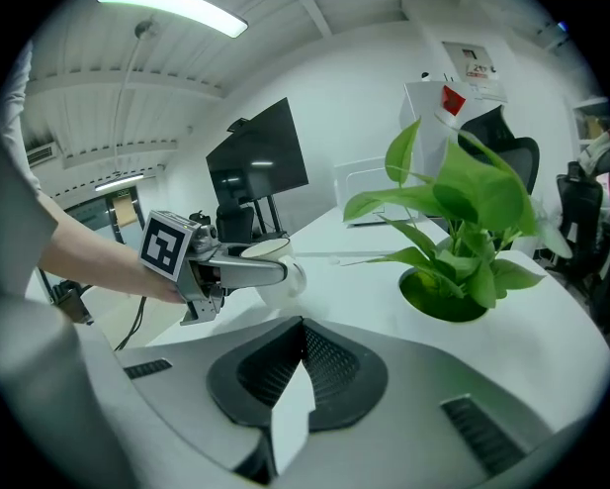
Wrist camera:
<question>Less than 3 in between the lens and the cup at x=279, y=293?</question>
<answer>no</answer>
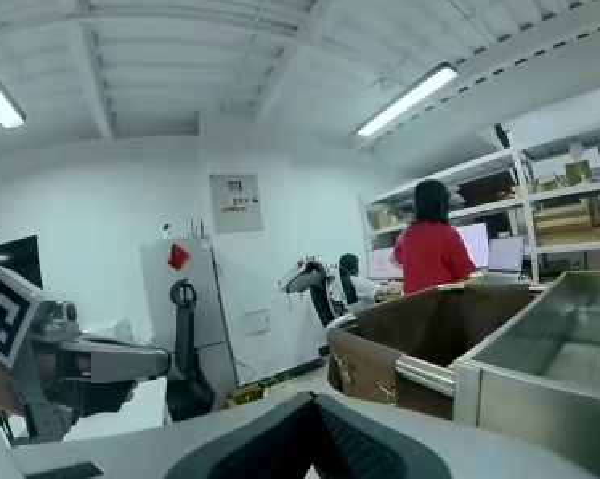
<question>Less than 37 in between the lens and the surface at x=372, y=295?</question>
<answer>no</answer>
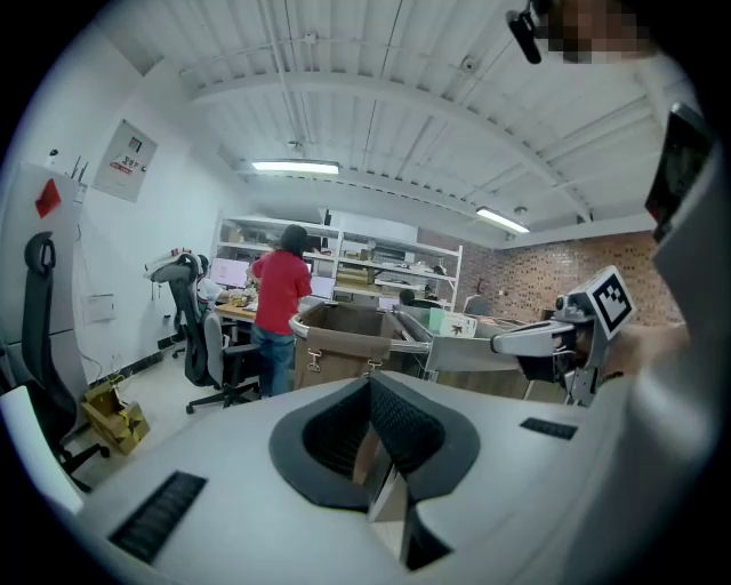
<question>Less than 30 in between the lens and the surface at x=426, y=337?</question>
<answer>yes</answer>
